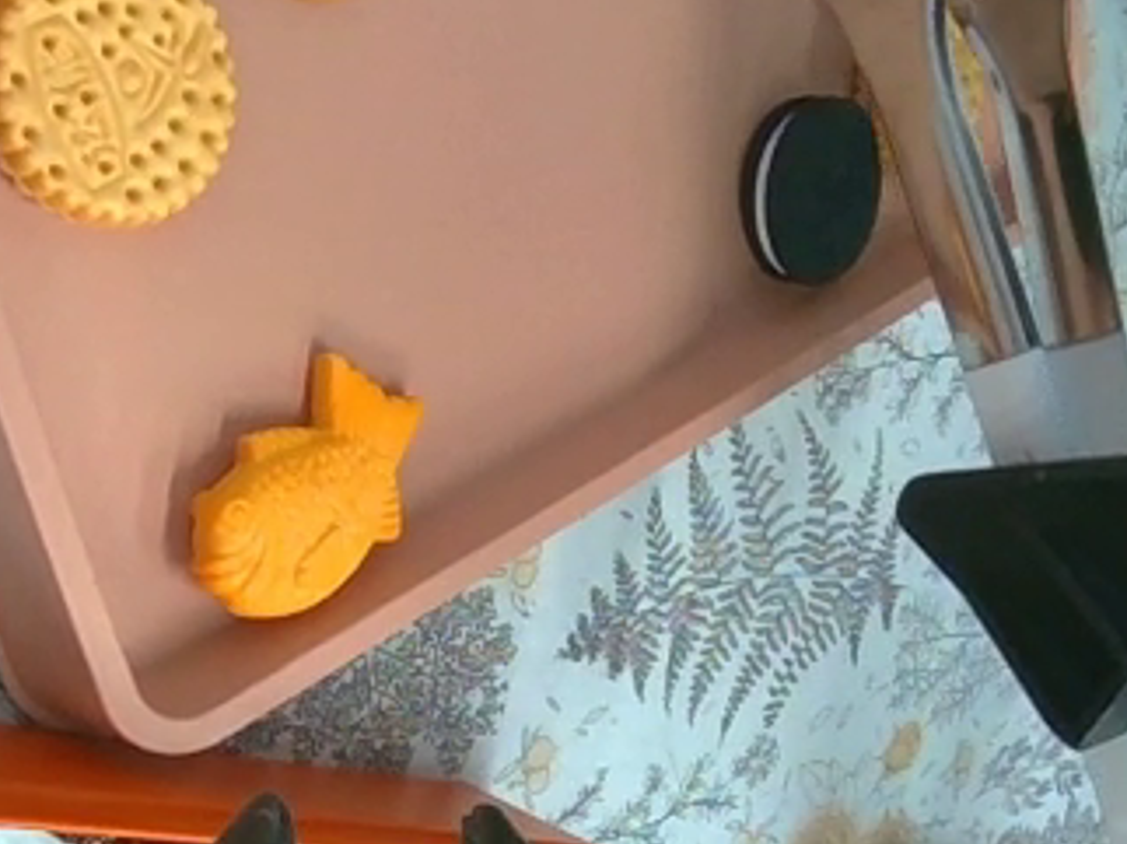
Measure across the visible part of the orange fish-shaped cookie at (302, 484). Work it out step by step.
Actual size ≈ 3.3 cm
Edge pixels: (253, 435), (369, 552)
Apparent size = √((369 − 253)² + (552 − 435)²) = 165 px
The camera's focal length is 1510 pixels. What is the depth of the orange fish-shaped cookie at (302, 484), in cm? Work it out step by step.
Depth = focal length × actual size / apparent size = 1510 × 3.3 / 165 = 30.2 cm
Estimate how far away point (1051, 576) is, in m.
0.33
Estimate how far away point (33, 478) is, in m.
0.26
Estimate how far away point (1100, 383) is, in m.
0.35
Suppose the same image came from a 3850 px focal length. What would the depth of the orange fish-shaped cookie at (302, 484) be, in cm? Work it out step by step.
Depth = focal length × actual size / apparent size = 3850 × 3.3 / 165 = 77.0 cm
